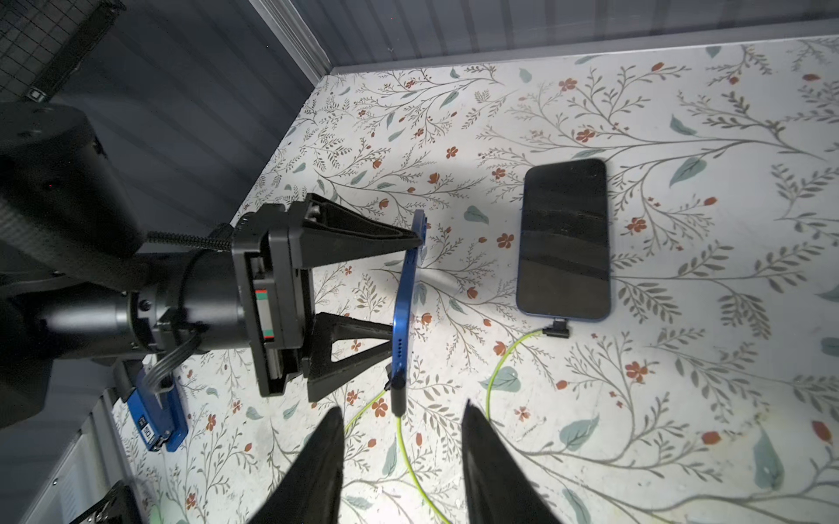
[INFO] left/right shift for the blue-edged phone @ [403, 311]: left 0.003 m
[INFO] fingertips to the blue-edged phone @ [403, 311] along approach axis: 0.062 m
